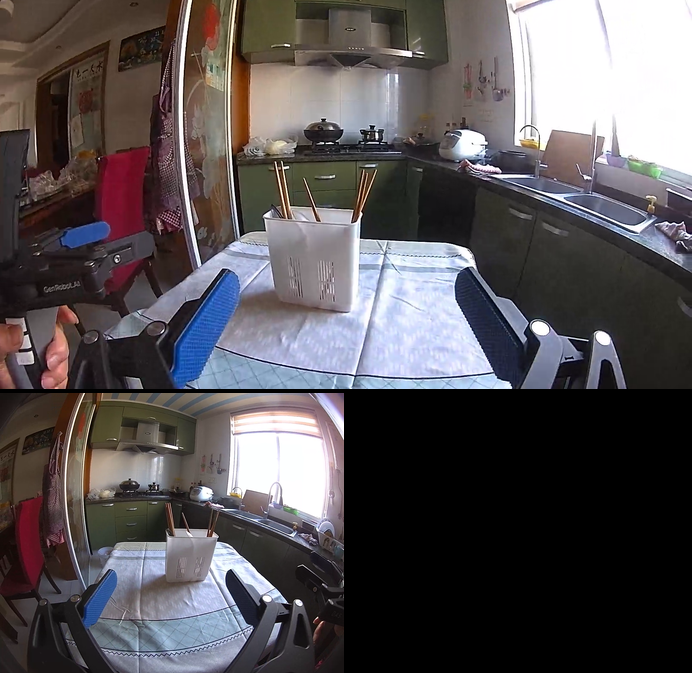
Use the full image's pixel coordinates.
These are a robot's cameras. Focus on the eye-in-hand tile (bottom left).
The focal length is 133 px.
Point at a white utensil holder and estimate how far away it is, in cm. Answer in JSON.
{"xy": [190, 558], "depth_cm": 36.4}
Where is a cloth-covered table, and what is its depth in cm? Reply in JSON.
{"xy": [150, 599], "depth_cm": 32.2}
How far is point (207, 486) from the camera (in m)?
2.016
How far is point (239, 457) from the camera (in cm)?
150.5
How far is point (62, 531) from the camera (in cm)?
93.4
